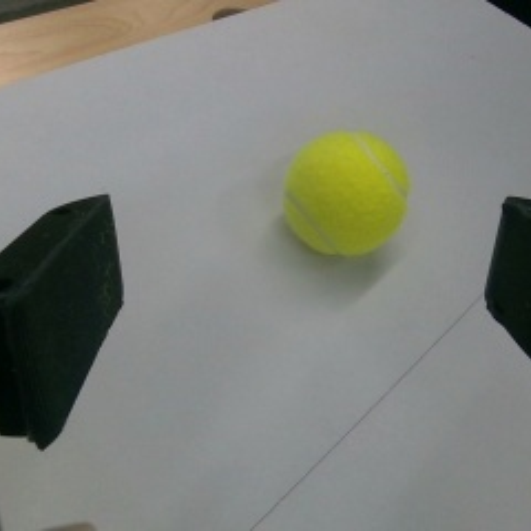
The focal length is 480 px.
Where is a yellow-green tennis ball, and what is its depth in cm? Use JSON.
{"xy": [348, 184], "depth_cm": 23.1}
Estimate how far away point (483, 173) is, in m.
0.345
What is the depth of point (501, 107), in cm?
40.0
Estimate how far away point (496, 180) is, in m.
0.343
